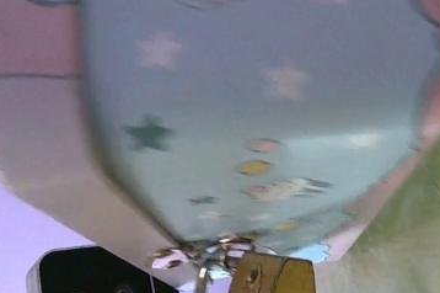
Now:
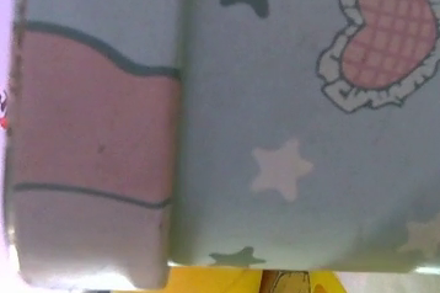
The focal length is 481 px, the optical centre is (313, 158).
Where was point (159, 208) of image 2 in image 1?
moved
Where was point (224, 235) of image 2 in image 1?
moved
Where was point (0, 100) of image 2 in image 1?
out of view
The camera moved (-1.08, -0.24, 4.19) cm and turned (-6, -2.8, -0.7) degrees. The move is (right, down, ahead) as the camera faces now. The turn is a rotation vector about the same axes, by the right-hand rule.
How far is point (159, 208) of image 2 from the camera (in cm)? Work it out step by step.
In image 1: it moved, so can't triangulate
Estimated depth ~ 6.1 cm
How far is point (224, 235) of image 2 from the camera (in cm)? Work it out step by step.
In image 1: it moved, so can't triangulate
Estimated depth ~ 6.5 cm
